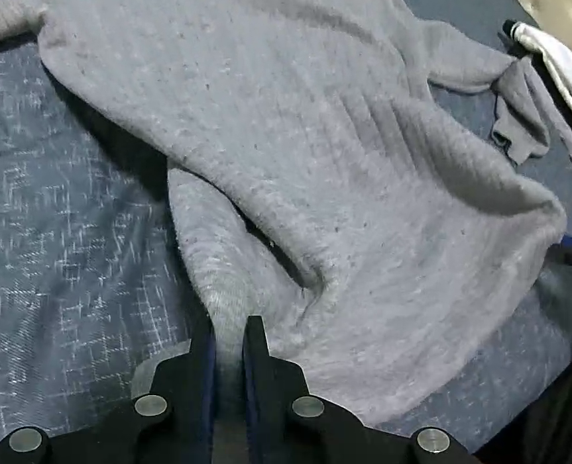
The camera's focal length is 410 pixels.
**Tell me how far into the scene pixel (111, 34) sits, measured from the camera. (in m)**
0.27 m

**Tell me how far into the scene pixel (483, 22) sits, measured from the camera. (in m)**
0.70 m

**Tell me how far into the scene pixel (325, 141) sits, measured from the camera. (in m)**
0.30 m

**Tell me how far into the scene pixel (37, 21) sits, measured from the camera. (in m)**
0.23 m

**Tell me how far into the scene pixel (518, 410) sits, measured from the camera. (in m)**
0.32 m

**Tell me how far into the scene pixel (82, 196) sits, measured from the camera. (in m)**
0.22 m

